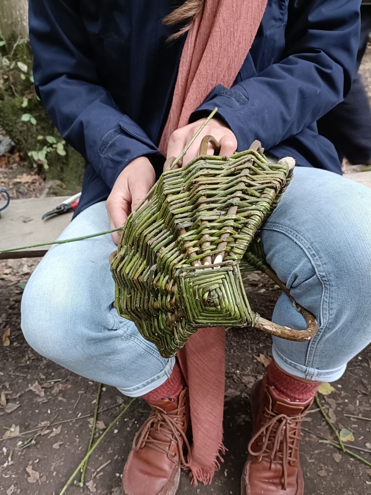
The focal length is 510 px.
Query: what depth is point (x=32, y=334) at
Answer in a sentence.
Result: Judging by eye, point (x=32, y=334) is 890 mm from the camera.
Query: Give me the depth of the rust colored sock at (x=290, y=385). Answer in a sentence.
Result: The distance between the camera and the rust colored sock at (x=290, y=385) comes out to 943 mm.
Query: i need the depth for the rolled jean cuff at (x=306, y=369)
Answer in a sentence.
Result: The camera sees the rolled jean cuff at (x=306, y=369) at a depth of 895 mm.
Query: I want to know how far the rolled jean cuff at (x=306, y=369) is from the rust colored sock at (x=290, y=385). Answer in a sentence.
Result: In the real scene, the rolled jean cuff at (x=306, y=369) and the rust colored sock at (x=290, y=385) are separated by 66 mm, point to point.
